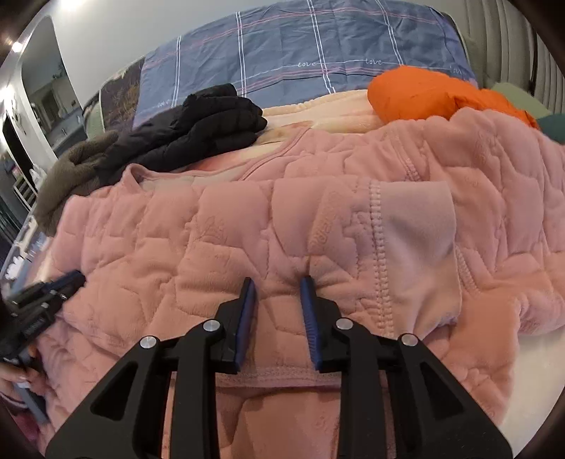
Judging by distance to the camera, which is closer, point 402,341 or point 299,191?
point 402,341

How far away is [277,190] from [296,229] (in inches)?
1.04

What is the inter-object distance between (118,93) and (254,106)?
1099 mm

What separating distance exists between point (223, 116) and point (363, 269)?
0.312m

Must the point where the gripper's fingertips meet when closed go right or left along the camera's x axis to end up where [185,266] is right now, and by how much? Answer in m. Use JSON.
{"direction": "left", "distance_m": 0.055}

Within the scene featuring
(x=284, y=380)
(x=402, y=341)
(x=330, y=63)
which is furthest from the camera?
(x=330, y=63)

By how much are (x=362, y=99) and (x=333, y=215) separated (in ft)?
1.406

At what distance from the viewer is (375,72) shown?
58.3 cm

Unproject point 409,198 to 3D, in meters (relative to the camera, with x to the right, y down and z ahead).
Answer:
(0.065, -0.016, 0.095)

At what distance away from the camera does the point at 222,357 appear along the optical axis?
0.061m

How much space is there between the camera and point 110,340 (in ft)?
0.311

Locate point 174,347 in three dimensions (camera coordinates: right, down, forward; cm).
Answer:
(-3.8, 4.2, 6.3)

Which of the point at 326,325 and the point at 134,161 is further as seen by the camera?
the point at 134,161

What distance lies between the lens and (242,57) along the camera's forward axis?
0.673 m

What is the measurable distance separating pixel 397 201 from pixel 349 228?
29mm

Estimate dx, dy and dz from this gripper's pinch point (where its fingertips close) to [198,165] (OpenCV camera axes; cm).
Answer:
(-11.5, -12.6, 14.9)

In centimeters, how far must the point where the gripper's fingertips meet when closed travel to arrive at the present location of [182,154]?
25.4

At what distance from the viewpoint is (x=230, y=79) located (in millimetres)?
711

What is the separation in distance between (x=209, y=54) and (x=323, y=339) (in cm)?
106.6

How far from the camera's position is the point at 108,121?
870mm

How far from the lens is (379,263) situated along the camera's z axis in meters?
0.096

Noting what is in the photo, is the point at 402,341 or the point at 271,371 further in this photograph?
the point at 271,371

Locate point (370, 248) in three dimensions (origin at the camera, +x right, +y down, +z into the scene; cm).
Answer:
(4.4, 0.9, 9.9)

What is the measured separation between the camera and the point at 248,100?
38.2 centimetres

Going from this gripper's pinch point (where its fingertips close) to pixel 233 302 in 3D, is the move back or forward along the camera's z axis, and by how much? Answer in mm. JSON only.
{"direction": "back", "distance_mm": 39}

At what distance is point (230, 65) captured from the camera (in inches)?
27.24

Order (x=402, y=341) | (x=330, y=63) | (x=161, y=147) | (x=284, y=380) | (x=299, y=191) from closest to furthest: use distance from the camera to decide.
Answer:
(x=402, y=341) < (x=284, y=380) < (x=299, y=191) < (x=161, y=147) < (x=330, y=63)
